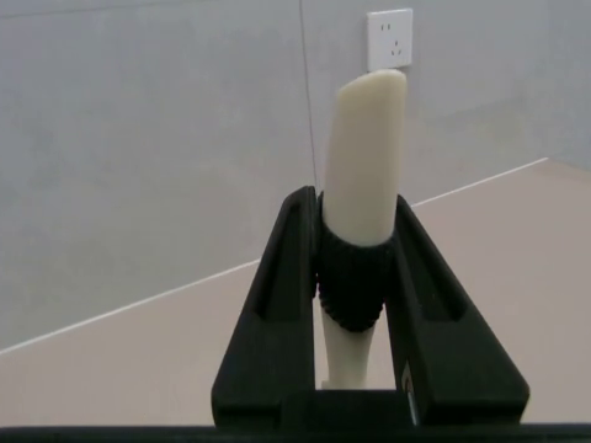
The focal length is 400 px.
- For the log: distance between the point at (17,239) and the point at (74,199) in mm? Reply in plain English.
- Straight-line distance, the point at (17,239) to the point at (74,199): 74 millimetres.
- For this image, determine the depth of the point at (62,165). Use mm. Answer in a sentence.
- The z-distance from the camera to the point at (62,165) is 448 millimetres.
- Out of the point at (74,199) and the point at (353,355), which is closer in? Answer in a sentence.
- Of the point at (74,199) and the point at (353,355), the camera is closer to the point at (353,355).
